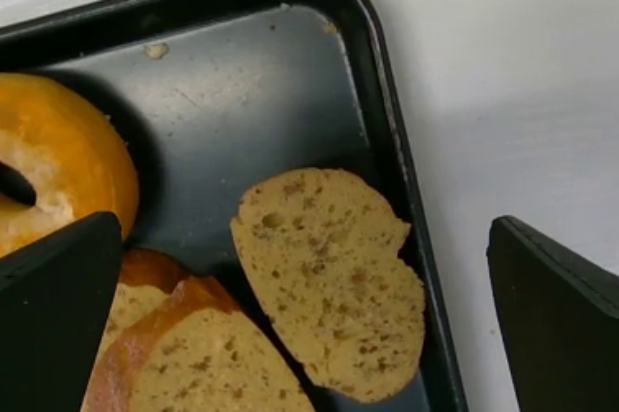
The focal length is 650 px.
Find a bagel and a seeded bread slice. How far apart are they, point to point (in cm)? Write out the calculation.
Bagel: pixel (22, 120), depth: about 24.1 cm
Seeded bread slice: pixel (317, 235), depth: about 24.0 cm
Offset across the image: about 11.9 cm
Depth offset = 24.1 - 24.0 = 0.1 cm
Distance = sqrt(offset across the image^2 + depth offset^2) = sqrt(11.9^2 + 0.1^2) = 11.9 cm
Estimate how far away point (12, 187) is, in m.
0.28
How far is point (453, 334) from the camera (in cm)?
28.0
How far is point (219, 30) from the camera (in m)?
0.27
